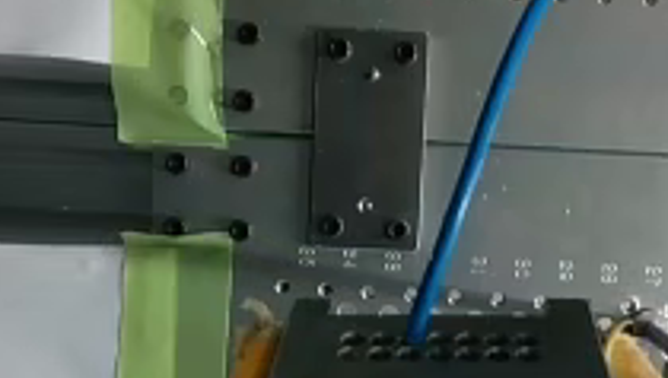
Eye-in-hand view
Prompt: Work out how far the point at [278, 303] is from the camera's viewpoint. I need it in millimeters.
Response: 445 mm.

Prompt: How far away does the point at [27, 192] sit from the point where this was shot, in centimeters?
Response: 46.3 cm.

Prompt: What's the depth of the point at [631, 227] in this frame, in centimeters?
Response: 42.7 cm.

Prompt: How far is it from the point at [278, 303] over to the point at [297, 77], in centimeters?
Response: 10.4 cm.

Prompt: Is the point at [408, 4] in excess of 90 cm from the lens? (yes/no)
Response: No.

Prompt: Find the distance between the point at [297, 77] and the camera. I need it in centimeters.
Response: 44.2 cm.

